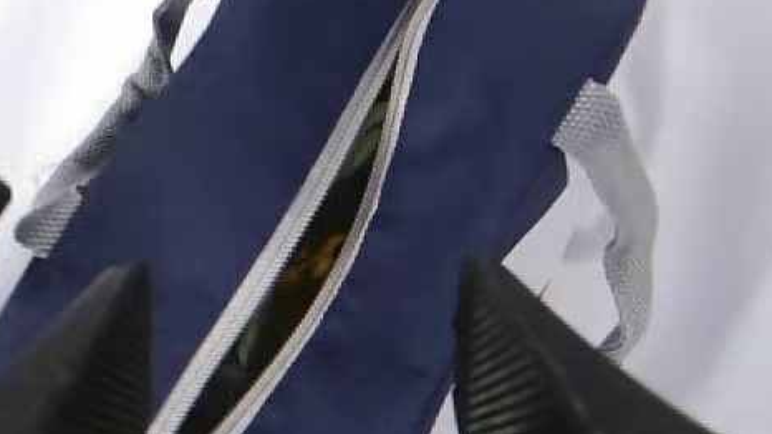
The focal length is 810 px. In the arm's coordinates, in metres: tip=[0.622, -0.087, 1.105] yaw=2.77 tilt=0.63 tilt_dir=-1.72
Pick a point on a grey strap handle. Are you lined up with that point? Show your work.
Grey strap handle: at (48, 229)
Where the gripper would land if lowered straight down: (352, 309)
Error right in the image ≈ -0.089 m
Error up in the image ≈ 0.024 m
Image right, in the arm's axes = (cos(yaw), sin(yaw)) = (cos(2.77), sin(2.77)) = (-0.932, 0.363)
Image up, in the arm's axes = (-sin(yaw), cos(yaw)) = (-0.363, -0.932)
Move = error right × image right + error up × image up = -0.089 × (-0.932, 0.363) + 0.024 × (-0.363, -0.932) = (0.074, -0.055) m
New position = tip + move = (0.622, -0.087) + (0.074, -0.055) = (0.696, -0.142) m
Length of the move = √(0.074² + (-0.055)²) = 0.092 m
Lined up (within 0.02 m)? 0.092 ≥ 0.02, so no
